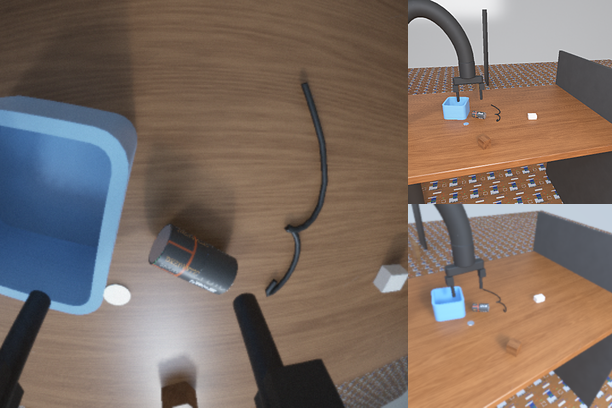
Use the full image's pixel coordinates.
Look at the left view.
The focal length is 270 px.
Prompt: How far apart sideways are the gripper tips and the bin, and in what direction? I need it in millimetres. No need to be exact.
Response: left by 87 mm

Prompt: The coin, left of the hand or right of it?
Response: left

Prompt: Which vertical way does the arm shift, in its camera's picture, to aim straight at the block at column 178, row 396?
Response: down

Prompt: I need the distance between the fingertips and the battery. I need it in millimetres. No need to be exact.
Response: 66 mm

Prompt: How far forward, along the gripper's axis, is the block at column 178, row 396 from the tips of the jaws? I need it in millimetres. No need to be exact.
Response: 72 mm

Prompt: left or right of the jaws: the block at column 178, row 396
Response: right

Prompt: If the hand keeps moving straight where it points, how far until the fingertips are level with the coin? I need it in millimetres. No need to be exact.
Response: 85 mm

